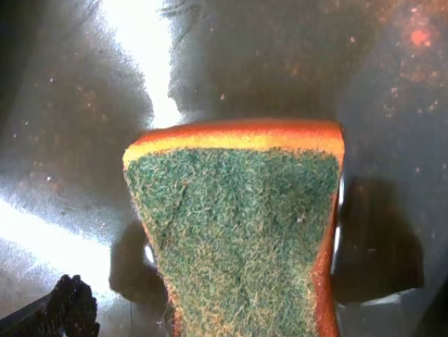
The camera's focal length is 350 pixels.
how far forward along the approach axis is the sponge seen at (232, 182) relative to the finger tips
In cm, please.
0.7 cm
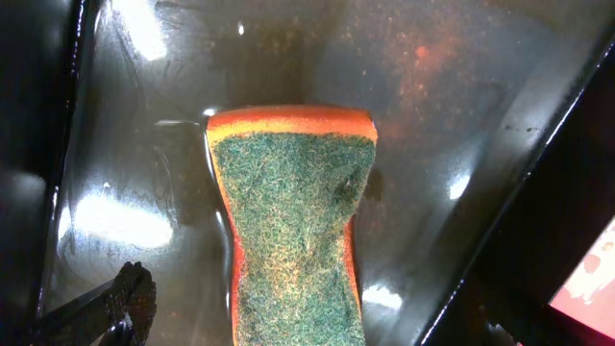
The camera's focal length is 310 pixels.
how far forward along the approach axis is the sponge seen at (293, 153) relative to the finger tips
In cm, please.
1.8 cm
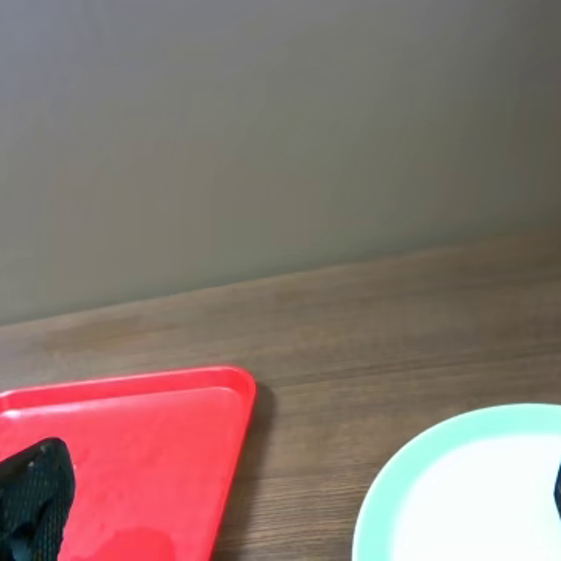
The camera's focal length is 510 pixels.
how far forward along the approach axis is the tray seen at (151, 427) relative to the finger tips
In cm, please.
25.3 cm
